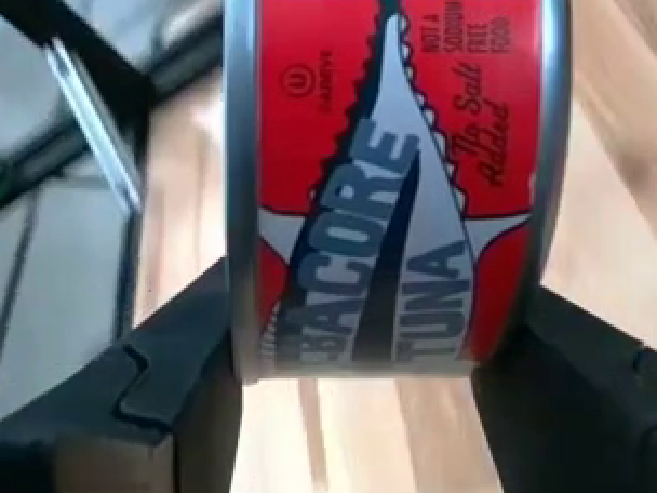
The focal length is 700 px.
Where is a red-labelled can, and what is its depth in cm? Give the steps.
Position in the image: (398, 72)
Endpoints: (225, 80), (569, 80)
Apparent size = 569 - 225 = 344 px
Actual size ≈ 3.4 cm
Depth = focal length · actual size / apparent size = 700 · 3.4 / 344 = 6.9 cm
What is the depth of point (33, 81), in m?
3.264
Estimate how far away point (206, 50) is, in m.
0.621
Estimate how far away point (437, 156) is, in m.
0.068
